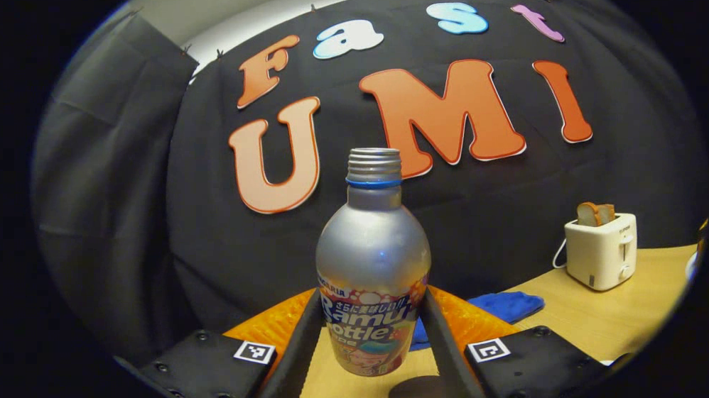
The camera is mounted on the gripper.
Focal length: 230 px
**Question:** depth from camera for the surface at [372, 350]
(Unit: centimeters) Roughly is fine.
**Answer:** 10 centimeters

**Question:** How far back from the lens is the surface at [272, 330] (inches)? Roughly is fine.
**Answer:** 3 inches

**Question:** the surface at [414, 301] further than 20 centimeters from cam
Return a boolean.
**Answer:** False

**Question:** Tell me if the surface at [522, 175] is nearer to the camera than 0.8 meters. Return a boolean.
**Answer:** True

